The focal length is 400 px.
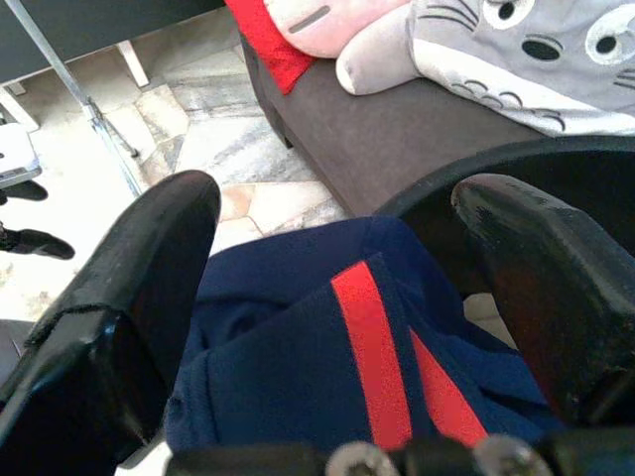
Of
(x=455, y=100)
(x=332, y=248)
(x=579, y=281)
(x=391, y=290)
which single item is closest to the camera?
(x=579, y=281)

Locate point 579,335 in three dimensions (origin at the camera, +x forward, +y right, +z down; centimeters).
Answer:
(6.3, 4.1, 1.6)

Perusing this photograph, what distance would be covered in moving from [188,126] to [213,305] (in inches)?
51.46

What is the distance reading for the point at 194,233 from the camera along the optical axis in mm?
83

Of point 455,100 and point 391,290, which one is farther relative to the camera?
point 455,100

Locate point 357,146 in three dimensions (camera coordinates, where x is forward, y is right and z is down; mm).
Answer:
(680, 66, -149)

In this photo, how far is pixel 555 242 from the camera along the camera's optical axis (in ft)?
0.225

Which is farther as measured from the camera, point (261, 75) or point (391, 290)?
point (261, 75)

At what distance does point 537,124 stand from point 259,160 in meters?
0.827

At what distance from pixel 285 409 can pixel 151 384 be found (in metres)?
0.069

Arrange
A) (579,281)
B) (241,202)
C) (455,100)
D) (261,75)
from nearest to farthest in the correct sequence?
1. (579,281)
2. (455,100)
3. (261,75)
4. (241,202)

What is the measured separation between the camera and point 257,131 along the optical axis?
128.9cm

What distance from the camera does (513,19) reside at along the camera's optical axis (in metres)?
0.489

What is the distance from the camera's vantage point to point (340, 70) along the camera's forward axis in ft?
2.186

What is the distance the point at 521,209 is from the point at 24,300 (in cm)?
122.4

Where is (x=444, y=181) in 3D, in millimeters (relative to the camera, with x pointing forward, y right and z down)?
(215, 67, -28)

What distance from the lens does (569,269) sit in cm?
6.5

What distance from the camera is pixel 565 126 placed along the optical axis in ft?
1.721

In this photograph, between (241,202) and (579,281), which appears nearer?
(579,281)

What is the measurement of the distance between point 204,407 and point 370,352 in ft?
0.178

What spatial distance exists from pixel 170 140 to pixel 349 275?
130.2 cm

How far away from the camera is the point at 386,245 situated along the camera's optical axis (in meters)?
0.175

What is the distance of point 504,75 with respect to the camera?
0.530 meters
